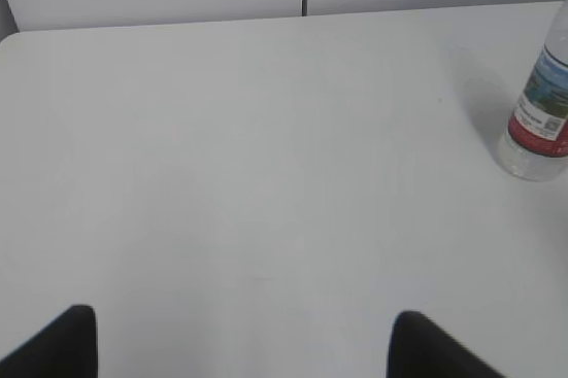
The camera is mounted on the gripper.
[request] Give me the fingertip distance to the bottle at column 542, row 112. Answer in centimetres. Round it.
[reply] 39 centimeters
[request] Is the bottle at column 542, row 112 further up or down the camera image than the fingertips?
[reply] up
